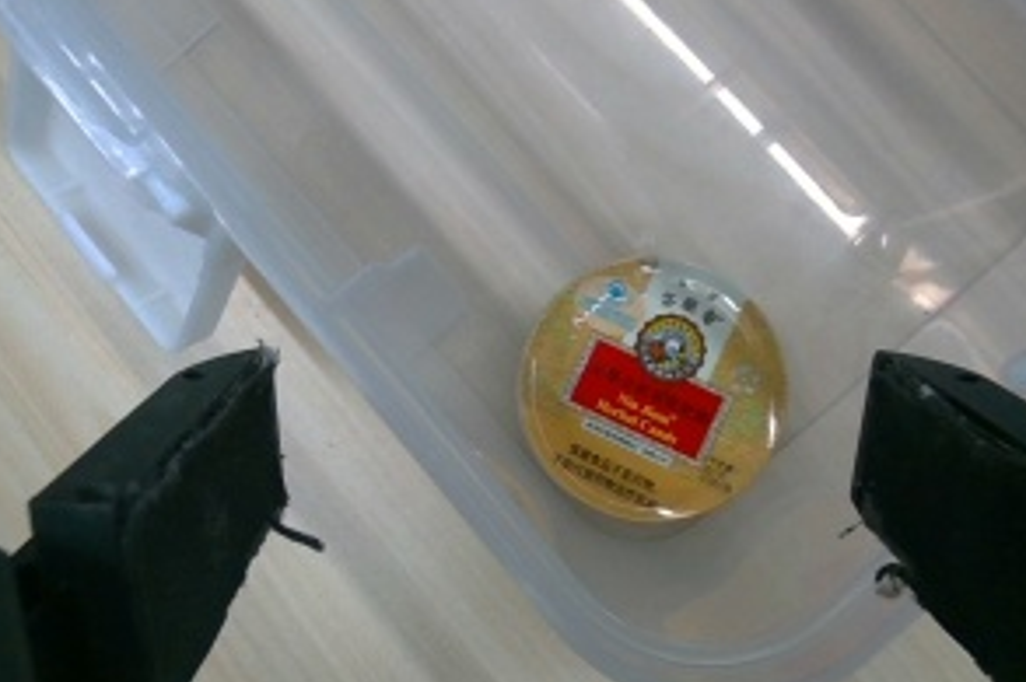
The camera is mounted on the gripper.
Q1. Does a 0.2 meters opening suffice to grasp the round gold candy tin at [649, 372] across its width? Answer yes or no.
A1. yes

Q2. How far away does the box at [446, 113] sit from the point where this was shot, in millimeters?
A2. 232

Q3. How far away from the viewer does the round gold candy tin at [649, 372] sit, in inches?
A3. 7.7

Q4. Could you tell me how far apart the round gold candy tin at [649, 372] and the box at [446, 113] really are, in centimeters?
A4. 10.2

